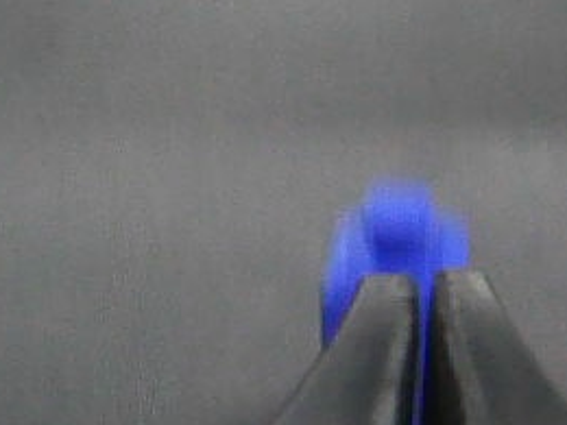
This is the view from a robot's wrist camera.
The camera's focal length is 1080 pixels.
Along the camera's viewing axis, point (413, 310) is 11.6cm out.
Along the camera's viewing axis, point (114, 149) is 61.6cm out.
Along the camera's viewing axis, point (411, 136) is 62.1cm out.
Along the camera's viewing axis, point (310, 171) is 58.4cm out.
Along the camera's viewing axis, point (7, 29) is 80.1cm out.
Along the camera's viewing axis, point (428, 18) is 81.4cm out.
